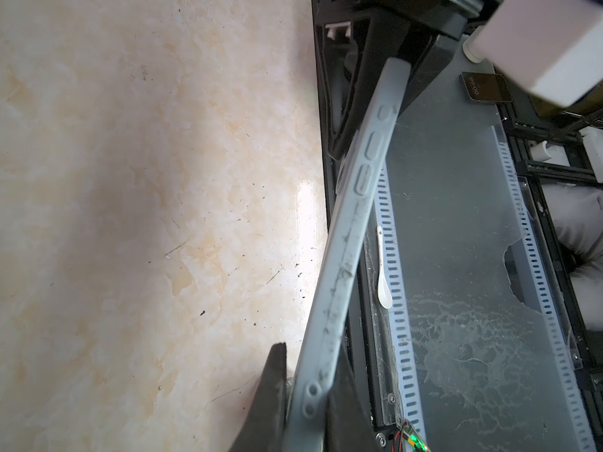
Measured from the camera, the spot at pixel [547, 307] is 0.53 m away.
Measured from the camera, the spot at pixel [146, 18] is 0.40 m away.
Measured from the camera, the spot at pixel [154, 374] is 0.30 m away.
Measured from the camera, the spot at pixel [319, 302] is 0.08 m away.
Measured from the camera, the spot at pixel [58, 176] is 0.32 m away.
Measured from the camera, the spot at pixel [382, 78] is 0.09 m away.
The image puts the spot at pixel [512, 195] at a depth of 0.58 m.
